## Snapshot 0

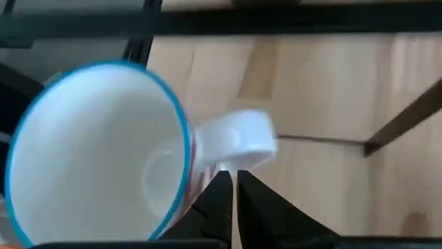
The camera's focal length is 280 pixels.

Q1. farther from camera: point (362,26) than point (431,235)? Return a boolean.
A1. false

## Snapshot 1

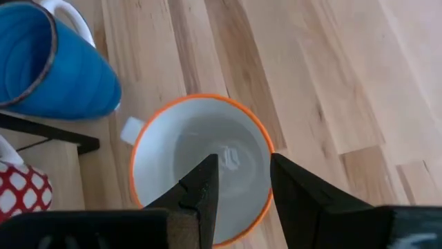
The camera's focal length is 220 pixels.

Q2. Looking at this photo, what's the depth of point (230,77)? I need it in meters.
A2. 0.25

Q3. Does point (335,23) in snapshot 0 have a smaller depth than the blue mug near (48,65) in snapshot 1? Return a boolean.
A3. true

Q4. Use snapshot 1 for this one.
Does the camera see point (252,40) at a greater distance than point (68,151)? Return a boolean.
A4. true

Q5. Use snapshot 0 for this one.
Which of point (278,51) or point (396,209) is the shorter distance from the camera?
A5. point (396,209)

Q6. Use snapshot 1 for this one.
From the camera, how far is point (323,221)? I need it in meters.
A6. 0.06

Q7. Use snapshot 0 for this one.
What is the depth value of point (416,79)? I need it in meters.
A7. 0.24

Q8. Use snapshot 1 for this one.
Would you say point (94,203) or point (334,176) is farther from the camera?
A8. point (94,203)

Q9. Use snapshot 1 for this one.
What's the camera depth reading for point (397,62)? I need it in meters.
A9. 0.22

